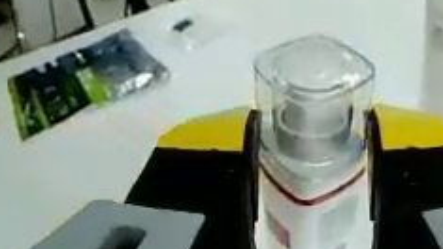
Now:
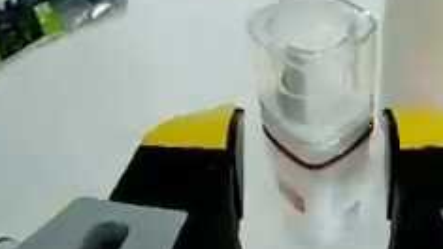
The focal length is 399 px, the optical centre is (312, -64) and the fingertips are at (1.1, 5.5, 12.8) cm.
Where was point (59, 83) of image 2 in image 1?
[110, 151]
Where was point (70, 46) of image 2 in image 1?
[116, 114]
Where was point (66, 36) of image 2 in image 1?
[112, 105]
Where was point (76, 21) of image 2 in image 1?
[120, 90]
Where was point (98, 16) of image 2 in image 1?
[142, 86]
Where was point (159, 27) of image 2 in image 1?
[200, 98]
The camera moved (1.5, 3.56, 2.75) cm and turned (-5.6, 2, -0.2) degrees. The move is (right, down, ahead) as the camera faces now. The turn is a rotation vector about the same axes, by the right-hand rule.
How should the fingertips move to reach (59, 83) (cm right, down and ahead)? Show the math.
In image 1: (110, 151)
Lens distortion: too large to triangulate
Estimated depth ≈ 22.6 cm
Right of the camera ≈ -17.9 cm
Down from the camera ≈ 10.4 cm
From the fingertips = (right, down, depth) - fingertips = (-17.9, 10.4, 22.6) - (1.1, 5.5, 12.8) = (-19.0, 4.9, 9.8) cm
Between the fingers? no
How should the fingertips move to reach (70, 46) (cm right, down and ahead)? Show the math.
In image 1: (116, 114)
Lens distortion: too large to triangulate
Estimated depth ≈ 26.4 cm
Right of the camera ≈ -19.1 cm
Down from the camera ≈ 8.7 cm
From the fingertips = (right, down, depth) - fingertips = (-19.1, 8.7, 26.4) - (1.1, 5.5, 12.8) = (-20.2, 3.2, 13.6) cm
Between the fingers? no
